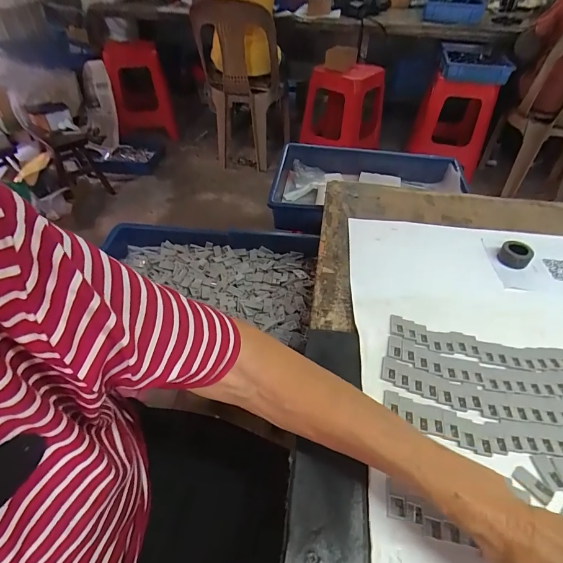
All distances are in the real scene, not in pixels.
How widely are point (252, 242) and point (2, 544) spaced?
1.883ft

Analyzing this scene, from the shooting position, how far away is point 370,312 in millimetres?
424

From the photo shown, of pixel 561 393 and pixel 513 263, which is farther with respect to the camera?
pixel 513 263

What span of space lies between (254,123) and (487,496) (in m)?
2.83

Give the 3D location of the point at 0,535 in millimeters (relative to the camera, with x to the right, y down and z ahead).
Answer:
(-155, 140, 198)

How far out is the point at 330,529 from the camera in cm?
26.0

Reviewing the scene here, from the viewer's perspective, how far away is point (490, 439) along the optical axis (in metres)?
0.32

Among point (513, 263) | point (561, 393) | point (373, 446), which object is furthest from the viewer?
point (513, 263)

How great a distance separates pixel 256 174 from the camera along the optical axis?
2385 millimetres

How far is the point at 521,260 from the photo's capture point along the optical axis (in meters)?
0.48

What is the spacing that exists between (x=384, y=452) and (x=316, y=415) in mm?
51

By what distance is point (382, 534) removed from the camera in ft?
0.87

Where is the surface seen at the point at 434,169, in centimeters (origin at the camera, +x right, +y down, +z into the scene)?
(39.6, -29.0, 93.1)

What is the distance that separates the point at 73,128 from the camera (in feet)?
6.98

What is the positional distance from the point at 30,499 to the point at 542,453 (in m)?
0.39

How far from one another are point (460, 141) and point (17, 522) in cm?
260.8

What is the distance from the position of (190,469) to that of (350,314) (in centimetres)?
30.5

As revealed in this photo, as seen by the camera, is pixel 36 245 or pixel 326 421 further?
pixel 326 421

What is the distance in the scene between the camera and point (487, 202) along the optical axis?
0.60m

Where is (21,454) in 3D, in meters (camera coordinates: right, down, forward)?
(-0.147, 0.098, 0.204)

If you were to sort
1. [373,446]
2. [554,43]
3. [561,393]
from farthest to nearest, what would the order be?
[554,43]
[561,393]
[373,446]

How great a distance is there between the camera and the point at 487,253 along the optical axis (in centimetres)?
51.4

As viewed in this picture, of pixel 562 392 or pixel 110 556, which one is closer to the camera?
pixel 110 556
